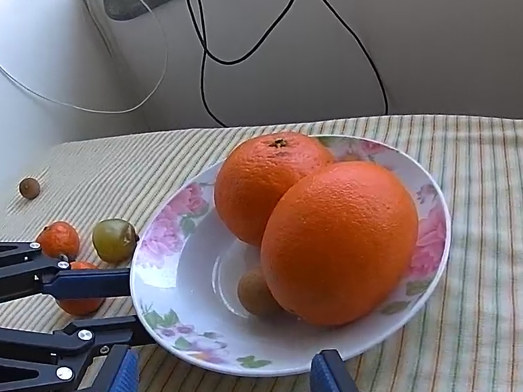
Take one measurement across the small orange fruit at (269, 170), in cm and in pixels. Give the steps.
Physical size ≈ 6.8 cm
Edge pixels: (224, 222), (302, 134)
Apparent size = √((302 − 224)² + (222 − 134)²) = 118 px
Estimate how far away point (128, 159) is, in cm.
42.8
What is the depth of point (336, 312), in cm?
16.4
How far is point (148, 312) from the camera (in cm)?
20.9
